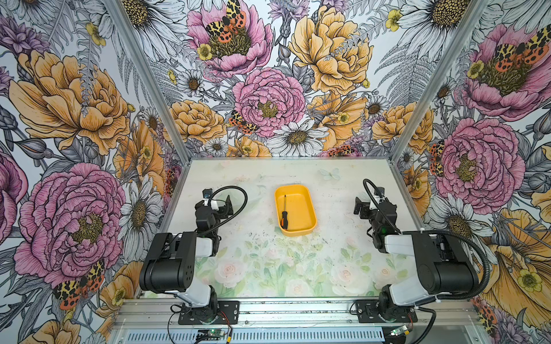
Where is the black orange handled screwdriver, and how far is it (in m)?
(284, 224), 0.958 m
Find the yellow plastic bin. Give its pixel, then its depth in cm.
(296, 200), 105.6 cm
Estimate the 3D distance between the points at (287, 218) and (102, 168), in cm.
69.5
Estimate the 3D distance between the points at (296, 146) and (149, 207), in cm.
77.4
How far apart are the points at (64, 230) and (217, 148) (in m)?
0.76
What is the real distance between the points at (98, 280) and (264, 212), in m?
0.61
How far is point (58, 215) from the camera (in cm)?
55.2
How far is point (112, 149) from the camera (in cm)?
72.8
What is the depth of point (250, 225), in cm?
97.5
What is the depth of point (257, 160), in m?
1.25
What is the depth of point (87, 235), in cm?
63.3
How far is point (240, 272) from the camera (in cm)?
84.4
